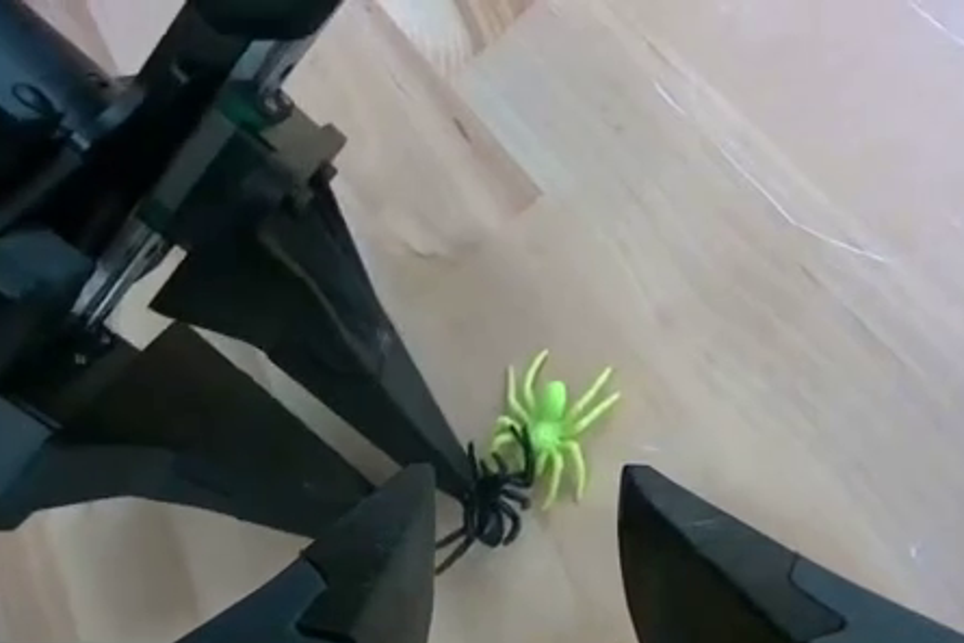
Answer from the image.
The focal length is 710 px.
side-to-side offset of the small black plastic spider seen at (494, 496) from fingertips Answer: 0.006m to the left.
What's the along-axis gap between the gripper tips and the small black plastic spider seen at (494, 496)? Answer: 0.037m.
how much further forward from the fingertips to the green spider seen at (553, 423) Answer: 0.044m.
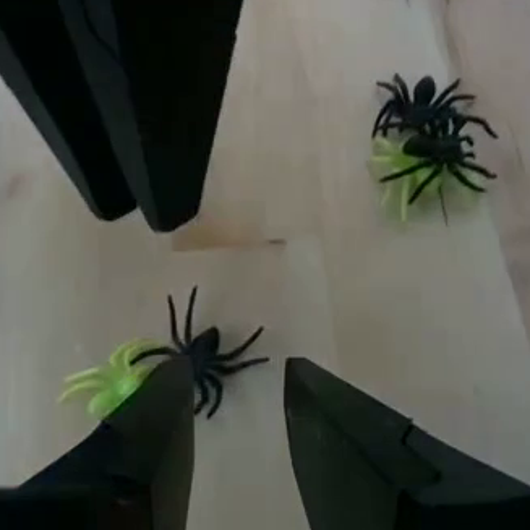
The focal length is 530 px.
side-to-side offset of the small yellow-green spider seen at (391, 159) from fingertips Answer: 0.047m to the right.
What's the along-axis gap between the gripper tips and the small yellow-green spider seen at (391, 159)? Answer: 0.057m.
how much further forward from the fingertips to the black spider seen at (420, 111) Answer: 0.066m.
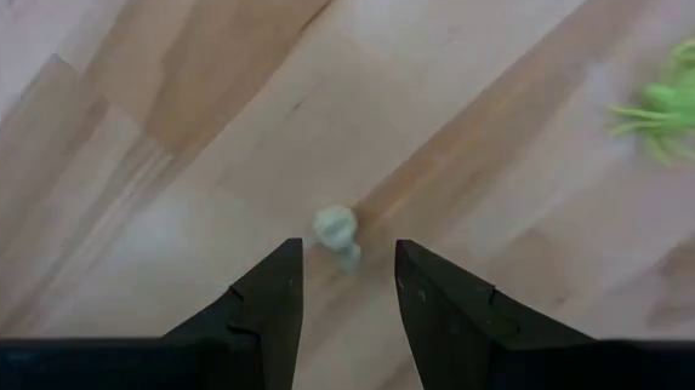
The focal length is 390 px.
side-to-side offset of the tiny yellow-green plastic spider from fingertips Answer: 0.091m to the right.
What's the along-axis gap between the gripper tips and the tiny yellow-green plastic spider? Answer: 0.017m.
